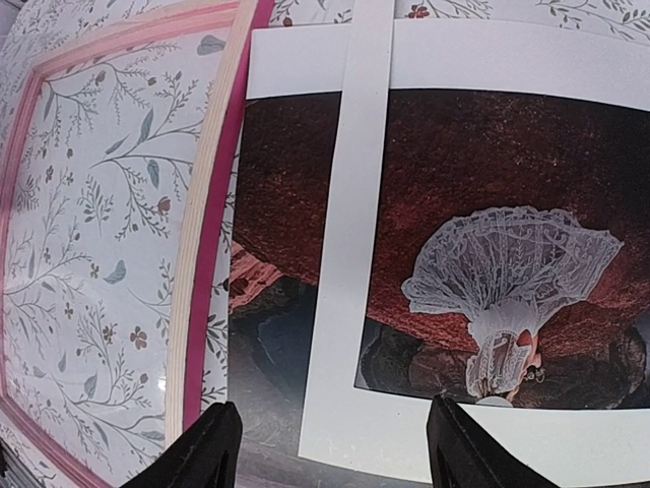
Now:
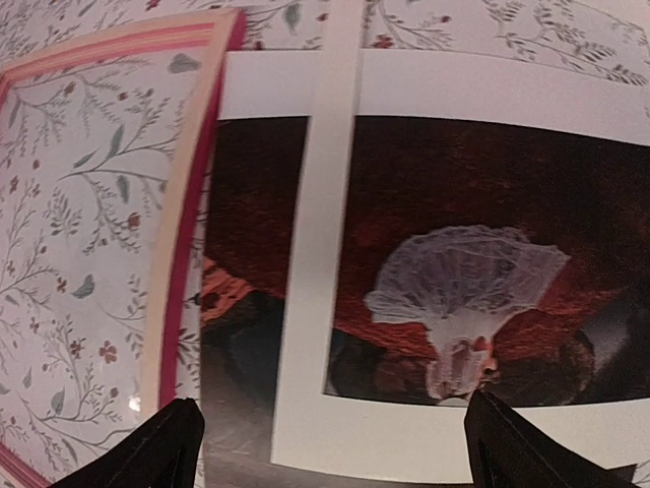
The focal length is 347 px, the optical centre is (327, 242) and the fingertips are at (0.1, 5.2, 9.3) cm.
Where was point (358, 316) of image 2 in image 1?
[393, 305]
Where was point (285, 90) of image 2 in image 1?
[314, 66]
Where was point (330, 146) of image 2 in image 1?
[362, 124]
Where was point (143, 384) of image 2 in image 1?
[172, 371]
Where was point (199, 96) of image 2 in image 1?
[226, 76]
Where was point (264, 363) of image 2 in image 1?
[294, 353]
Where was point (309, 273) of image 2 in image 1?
[341, 259]
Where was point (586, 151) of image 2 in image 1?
[641, 127]
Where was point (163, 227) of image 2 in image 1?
[191, 210]
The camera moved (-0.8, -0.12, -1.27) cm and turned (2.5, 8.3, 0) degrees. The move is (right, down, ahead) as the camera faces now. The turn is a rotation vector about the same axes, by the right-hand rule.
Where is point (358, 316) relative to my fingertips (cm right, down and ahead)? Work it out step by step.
Match in image 1: (393, 305)
Lens distortion: too large to triangulate
Depth by eye ≈ 17.9 cm
Right of the camera = (x - centre x) * depth / focal length = (358 - 327) * 17.9 / 347 = 1.6 cm
Down from the camera = (y - centre y) * depth / focal length = (316 - 242) * 17.9 / 347 = 3.8 cm
Offset = (right, down, depth) - fingertips = (1.6, 3.8, 17.9) - (0.1, 5.2, 9.3) = (1.5, -1.4, 8.6) cm
Between the fingers? no
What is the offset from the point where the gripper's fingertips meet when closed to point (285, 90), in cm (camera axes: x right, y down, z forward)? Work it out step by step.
Match in image 1: (314, 66)
Lens distortion: too large to triangulate
Depth by eye ≈ 19.7 cm
Right of the camera ≈ -2.5 cm
Down from the camera ≈ -9.2 cm
Offset = (right, down, depth) - fingertips = (-2.5, -9.2, 19.7) - (0.1, 5.2, 9.3) = (-2.6, -14.4, 10.4) cm
Between the fingers? no
